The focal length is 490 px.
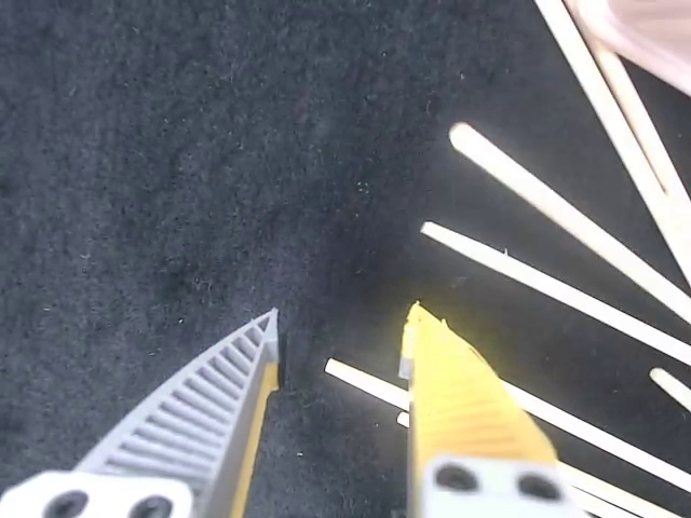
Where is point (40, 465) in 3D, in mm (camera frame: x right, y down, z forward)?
(-97, 71, 164)

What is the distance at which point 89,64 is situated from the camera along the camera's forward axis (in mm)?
145

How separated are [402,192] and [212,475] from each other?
4.03 inches

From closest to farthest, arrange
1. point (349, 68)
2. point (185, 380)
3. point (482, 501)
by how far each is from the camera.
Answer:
point (482, 501)
point (185, 380)
point (349, 68)

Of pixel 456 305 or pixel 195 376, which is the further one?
pixel 456 305

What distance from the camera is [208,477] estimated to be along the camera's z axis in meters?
0.08

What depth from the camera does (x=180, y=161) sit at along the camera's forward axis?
15.0 centimetres

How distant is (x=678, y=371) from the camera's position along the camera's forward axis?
16.5 cm

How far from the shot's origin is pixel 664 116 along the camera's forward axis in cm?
15.2

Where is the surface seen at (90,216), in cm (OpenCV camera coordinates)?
(-7.5, -1.1, 15.2)

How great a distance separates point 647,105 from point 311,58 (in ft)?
0.34

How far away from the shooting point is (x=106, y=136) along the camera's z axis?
149mm

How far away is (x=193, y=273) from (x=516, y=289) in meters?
0.10

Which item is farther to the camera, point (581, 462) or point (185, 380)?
point (581, 462)

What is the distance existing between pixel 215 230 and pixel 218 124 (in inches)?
1.27

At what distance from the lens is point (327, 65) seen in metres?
0.15

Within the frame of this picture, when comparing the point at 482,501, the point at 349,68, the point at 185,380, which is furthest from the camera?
the point at 349,68

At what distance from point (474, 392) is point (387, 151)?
0.267 ft

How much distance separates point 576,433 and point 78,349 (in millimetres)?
167

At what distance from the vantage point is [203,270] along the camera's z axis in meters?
0.15

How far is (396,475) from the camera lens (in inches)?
6.62

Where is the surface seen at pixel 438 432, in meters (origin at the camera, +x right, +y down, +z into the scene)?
(0.019, 0.032, 0.087)

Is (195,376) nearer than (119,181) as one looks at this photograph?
Yes
